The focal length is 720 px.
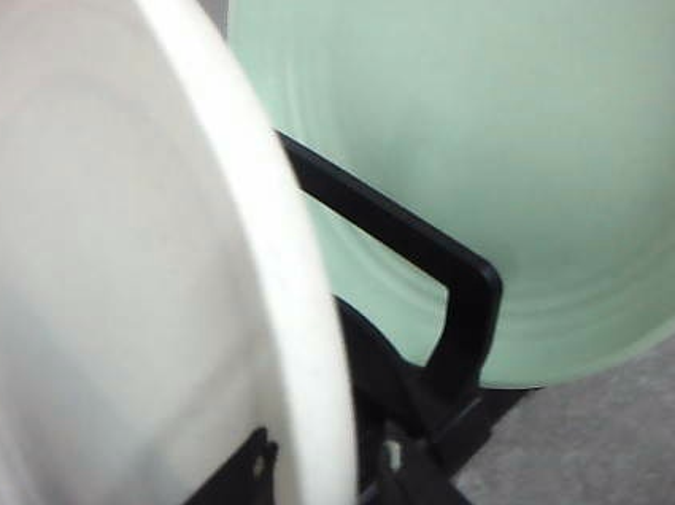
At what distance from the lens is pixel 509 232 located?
9.55 inches

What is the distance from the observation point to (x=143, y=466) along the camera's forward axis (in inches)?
6.54

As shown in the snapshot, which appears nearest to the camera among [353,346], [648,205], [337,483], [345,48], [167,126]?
[337,483]

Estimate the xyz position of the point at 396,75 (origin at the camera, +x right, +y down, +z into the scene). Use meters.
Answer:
(0.022, -0.066, 0.271)

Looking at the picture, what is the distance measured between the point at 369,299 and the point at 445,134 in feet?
0.21

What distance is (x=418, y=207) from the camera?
10.76 inches

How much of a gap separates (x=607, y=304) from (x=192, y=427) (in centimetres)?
12.8

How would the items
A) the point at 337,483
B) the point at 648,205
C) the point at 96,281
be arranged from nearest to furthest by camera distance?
the point at 337,483 < the point at 96,281 < the point at 648,205

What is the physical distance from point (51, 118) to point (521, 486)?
0.601ft

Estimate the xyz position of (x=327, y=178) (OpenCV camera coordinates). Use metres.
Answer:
(-0.003, -0.024, 0.231)

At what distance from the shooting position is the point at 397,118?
0.28m

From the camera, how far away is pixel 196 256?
144mm

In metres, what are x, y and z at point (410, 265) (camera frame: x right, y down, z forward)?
(0.027, 0.005, 0.262)

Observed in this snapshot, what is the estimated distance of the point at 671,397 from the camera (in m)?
0.26

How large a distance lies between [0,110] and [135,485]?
101mm

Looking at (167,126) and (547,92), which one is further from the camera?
(547,92)

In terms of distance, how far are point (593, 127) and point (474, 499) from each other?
4.91 inches

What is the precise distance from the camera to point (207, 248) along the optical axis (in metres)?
0.14

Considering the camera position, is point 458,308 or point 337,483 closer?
point 337,483

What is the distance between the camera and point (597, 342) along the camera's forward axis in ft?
0.70

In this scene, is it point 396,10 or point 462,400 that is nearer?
point 462,400

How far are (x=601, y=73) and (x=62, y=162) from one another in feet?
0.50

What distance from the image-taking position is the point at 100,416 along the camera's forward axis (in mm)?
179
